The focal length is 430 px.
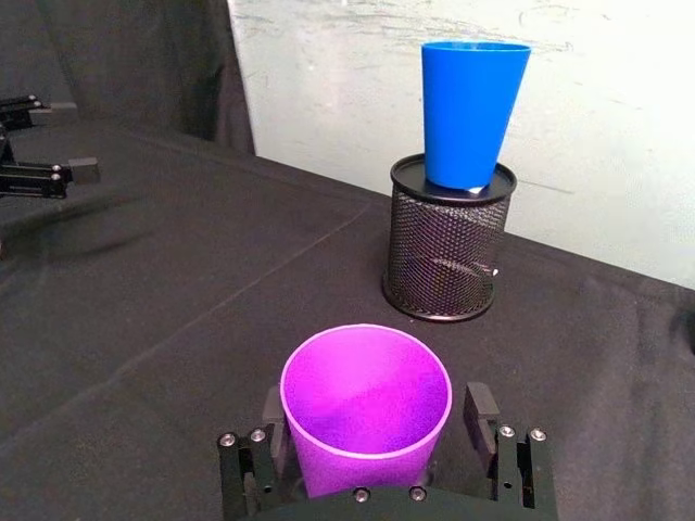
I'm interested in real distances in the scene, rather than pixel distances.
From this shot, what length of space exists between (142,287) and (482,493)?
11.18 inches

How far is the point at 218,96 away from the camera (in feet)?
3.120

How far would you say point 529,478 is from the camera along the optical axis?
127 millimetres

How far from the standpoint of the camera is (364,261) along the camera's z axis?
1.243 feet

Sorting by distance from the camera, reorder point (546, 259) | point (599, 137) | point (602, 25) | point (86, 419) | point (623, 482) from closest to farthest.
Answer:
point (623, 482) → point (86, 419) → point (546, 259) → point (602, 25) → point (599, 137)

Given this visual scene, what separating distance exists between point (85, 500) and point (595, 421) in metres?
0.267

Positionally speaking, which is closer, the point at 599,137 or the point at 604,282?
the point at 604,282

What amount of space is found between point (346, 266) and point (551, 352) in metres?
0.172

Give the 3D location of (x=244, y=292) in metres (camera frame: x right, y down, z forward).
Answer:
(-0.081, 0.024, 0.338)

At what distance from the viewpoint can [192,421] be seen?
236mm

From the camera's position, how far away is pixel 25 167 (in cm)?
29.7

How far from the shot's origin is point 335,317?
1.029 ft

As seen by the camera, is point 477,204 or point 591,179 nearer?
point 477,204

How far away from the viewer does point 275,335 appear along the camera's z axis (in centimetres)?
29.6

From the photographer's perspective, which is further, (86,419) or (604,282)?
(604,282)

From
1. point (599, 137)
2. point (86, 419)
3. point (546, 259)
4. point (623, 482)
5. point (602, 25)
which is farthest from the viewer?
point (599, 137)

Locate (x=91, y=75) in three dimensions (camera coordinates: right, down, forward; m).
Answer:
(-0.445, -0.325, 0.739)

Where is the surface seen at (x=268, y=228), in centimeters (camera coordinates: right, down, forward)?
(-7.8, -3.3, 42.9)

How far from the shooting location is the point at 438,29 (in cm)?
64.7

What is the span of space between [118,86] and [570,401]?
34.00 inches

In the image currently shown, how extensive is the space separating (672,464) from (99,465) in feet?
0.959

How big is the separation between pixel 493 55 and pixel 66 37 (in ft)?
2.486

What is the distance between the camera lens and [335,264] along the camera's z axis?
14.70 inches
